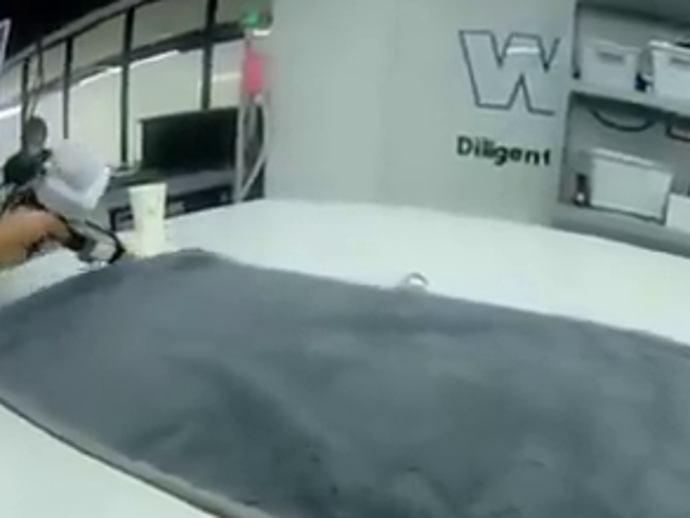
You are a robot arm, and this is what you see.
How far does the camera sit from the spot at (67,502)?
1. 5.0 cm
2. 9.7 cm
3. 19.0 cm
3. 19.0 cm

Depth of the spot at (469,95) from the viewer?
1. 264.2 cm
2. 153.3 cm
1. 264.2 cm

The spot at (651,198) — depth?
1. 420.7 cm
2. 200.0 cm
2. 200.0 cm

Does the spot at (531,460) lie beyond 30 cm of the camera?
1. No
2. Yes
1. No

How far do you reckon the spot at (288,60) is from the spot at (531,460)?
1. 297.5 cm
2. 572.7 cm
1. 297.5 cm

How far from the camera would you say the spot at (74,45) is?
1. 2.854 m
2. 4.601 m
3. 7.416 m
2. 4.601 m

